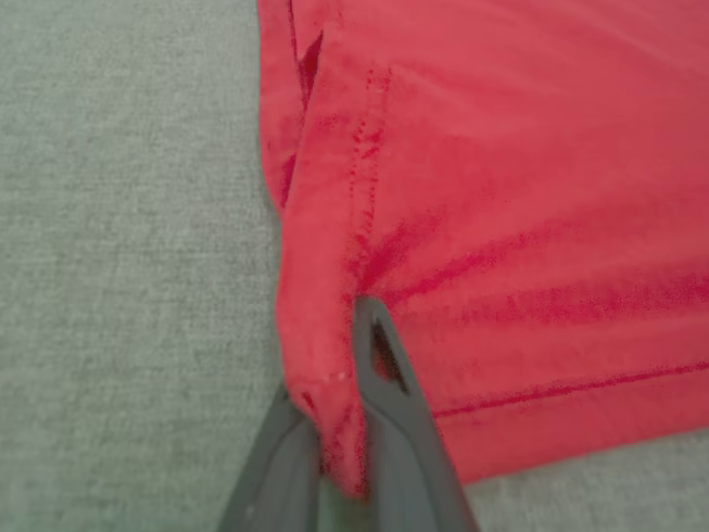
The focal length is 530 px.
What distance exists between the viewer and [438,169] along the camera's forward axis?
0.128 m

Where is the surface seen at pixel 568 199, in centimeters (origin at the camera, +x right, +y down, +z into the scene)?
(5.1, -1.6, 12.8)

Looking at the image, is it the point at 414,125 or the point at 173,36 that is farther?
the point at 173,36

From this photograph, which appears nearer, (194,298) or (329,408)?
(329,408)

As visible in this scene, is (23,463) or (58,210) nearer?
(23,463)

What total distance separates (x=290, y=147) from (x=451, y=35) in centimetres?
7.6

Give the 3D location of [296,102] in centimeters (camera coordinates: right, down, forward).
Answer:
(-1.6, -4.3, 14.2)

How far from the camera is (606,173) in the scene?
0.448 ft

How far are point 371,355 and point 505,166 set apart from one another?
69 mm

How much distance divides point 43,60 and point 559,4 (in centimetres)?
17.1

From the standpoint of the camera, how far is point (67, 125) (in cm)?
13.3

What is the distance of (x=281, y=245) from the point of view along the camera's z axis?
0.343ft

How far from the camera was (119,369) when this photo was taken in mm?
90

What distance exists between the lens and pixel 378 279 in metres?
0.108

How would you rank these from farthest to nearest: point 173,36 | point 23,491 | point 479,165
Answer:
point 173,36 → point 479,165 → point 23,491

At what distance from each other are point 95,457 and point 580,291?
9.8 cm

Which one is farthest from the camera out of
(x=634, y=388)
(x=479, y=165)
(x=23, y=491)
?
(x=479, y=165)

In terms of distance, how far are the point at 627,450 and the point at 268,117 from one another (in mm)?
110

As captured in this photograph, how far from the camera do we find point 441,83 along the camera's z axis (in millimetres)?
151

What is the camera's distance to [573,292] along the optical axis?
0.367ft

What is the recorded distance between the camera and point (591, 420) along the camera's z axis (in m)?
0.094

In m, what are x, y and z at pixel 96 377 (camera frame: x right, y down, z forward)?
(-0.045, 0.019, 0.089)

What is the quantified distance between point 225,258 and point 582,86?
0.121 meters
